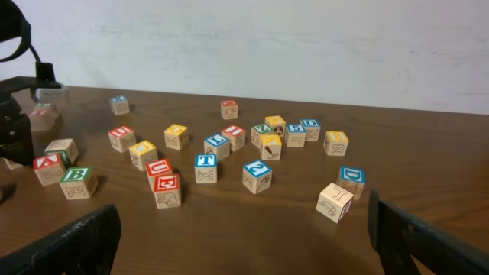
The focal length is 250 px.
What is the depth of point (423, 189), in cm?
35.8
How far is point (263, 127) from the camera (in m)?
0.435
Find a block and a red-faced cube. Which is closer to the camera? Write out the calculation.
Block: pixel (335, 197), depth ~ 29.9 cm
Red-faced cube: pixel (233, 133), depth ~ 41.5 cm
Compare the depths: 29.9 < 41.5
Answer: block
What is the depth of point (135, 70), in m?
0.622
